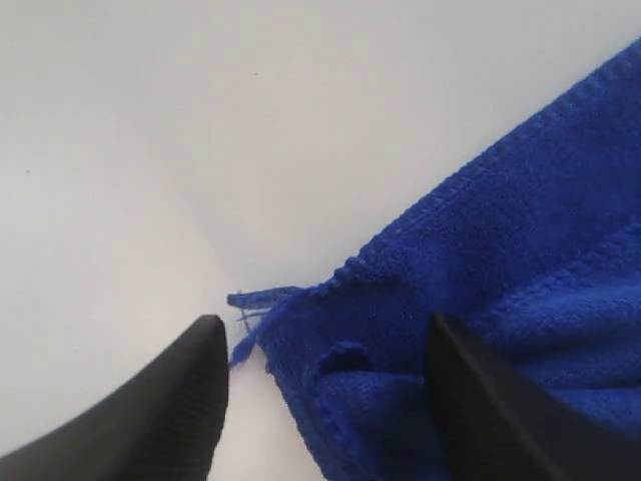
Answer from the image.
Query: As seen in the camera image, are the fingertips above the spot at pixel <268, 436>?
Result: yes
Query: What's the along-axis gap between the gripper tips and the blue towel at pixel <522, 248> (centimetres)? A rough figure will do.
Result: 3
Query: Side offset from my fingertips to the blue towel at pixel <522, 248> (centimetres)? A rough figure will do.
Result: right: 6
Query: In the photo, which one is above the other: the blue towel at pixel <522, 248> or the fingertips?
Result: the blue towel at pixel <522, 248>
